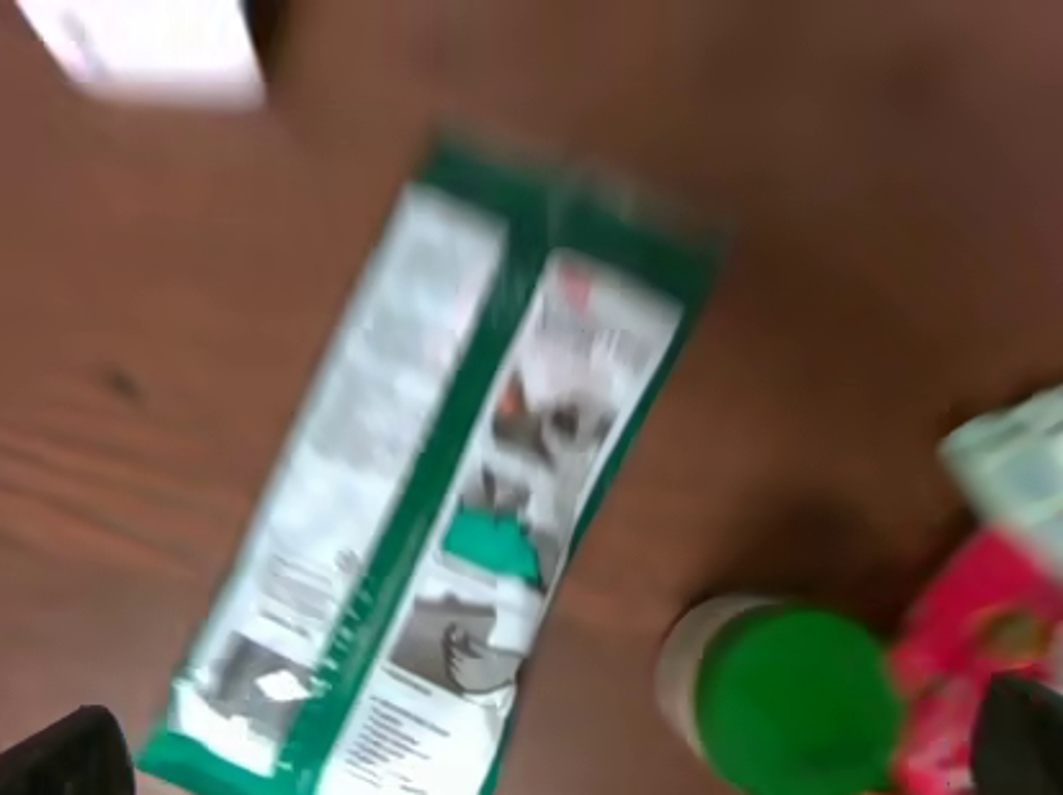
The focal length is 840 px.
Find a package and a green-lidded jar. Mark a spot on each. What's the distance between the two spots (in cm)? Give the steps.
Package: at (528, 294), depth ≈ 35.8 cm
Green-lidded jar: at (781, 706), depth ≈ 27.0 cm
Gap across the image ≈ 17.1 cm
Depth gap = 35.8 - 27.0 = 8.8 cm
Distance = sqrt(gap across the image^2 + depth gap^2) = sqrt(17.1^2 + 8.8^2) = 19.2 cm
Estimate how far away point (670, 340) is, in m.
0.363
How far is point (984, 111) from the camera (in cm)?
39.4
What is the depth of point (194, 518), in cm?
35.2
